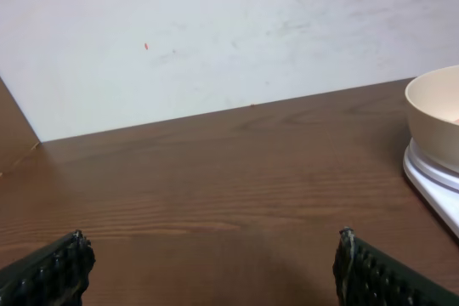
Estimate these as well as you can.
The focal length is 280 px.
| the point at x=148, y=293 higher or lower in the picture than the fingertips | lower |
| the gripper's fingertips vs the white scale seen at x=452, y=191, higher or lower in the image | lower |
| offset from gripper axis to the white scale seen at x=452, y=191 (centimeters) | 23.4 to the right, 8.0 down |
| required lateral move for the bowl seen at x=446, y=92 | right |
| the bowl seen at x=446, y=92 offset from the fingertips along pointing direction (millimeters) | 257 |
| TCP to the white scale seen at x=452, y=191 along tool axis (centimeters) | 15.5 |
